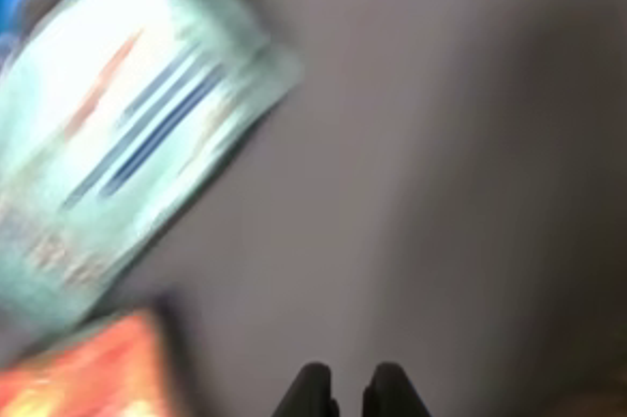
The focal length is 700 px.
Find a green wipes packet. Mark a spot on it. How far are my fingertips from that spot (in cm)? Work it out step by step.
Where the fingertips would meet: at (337, 400), depth ≈ 9.5 cm
Green wipes packet: at (78, 153), depth ≈ 22.3 cm
Forward = object depth - fingertip depth = 22.3 - 9.5 = 12.8 cm
Right of the fingertips ≈ -8.4 cm
Down from the fingertips ≈ -3.4 cm
Total distance = √(forward² + right² + down²) = √(12.8² + (-8.4)² + (-3.4)²) = 15.7 cm
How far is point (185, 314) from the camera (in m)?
0.264
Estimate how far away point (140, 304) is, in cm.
26.1
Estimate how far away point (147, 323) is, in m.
0.247
